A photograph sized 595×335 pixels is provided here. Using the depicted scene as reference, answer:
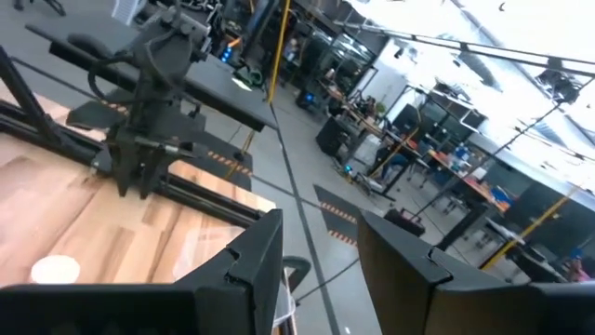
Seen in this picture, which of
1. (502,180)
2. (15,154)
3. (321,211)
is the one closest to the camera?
(15,154)

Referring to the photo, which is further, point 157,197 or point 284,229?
point 284,229

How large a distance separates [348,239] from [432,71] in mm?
4186

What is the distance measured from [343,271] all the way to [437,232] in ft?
9.43

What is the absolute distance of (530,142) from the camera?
482.9 cm

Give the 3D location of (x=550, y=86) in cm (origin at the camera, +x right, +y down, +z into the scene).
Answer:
(345.1, -111.6, 403.6)

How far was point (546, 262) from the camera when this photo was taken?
2.29m

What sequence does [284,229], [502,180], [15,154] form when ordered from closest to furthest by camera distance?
[15,154], [284,229], [502,180]

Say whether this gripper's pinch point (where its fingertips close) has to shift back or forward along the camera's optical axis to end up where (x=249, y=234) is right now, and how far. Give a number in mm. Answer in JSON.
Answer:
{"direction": "back", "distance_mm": 26}

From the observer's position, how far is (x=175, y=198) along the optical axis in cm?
67.3

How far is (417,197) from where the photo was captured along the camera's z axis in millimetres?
5673

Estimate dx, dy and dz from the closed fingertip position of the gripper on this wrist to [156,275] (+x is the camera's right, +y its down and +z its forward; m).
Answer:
(-0.240, 0.158, 0.387)

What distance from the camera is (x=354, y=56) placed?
5906 millimetres

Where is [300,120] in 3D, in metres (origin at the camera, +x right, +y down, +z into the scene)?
(0.112, -0.978, 6.135)

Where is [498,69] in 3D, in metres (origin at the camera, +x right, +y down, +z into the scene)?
(3.204, -1.564, 4.708)

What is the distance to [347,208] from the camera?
3.73m

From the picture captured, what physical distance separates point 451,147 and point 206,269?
6.17 metres

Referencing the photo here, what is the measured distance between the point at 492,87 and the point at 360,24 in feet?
8.52

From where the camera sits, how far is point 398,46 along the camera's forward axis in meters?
5.81

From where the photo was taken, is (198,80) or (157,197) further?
(198,80)

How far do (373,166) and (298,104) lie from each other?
2148 millimetres

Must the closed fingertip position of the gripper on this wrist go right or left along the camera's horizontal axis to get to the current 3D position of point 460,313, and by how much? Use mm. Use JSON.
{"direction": "right", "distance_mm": 18}

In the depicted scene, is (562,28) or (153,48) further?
(562,28)

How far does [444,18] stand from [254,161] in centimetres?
407.1

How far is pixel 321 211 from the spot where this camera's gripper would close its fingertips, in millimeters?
3189

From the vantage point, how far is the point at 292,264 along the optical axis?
687 mm

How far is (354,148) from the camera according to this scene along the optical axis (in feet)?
17.27
